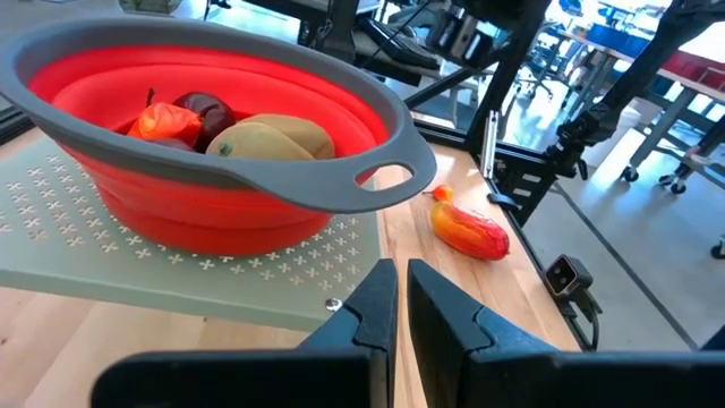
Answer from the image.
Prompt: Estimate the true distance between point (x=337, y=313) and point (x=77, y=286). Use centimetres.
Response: About 15.7 cm apart.

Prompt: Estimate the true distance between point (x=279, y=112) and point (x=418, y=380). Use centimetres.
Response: About 26.6 cm apart.

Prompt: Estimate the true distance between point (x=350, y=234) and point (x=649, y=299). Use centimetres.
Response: About 253.9 cm apart.

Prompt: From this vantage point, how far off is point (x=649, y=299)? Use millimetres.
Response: Roughly 2096 mm.

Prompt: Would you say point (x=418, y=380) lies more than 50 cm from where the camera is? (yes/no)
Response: No

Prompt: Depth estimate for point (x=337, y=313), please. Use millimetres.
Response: It's roughly 72 mm from the lens.

